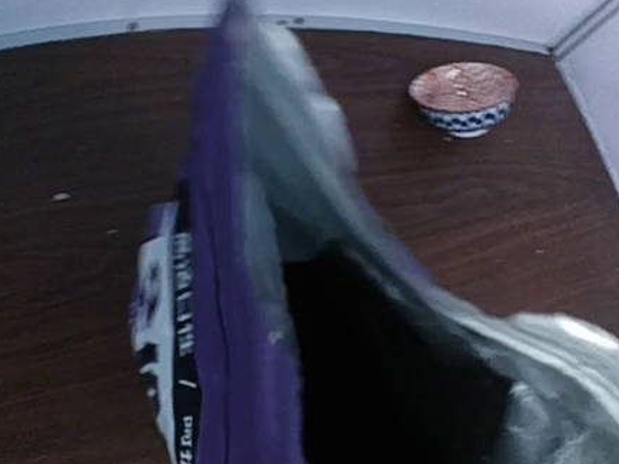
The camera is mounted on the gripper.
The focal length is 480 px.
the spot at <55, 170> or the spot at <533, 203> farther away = The spot at <533, 203>
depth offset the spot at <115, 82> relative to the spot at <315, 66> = -3.5 inches
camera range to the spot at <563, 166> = 24.1 inches
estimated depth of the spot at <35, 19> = 16.3 inches
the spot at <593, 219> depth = 23.5 inches
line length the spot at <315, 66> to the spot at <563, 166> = 14.8 inches
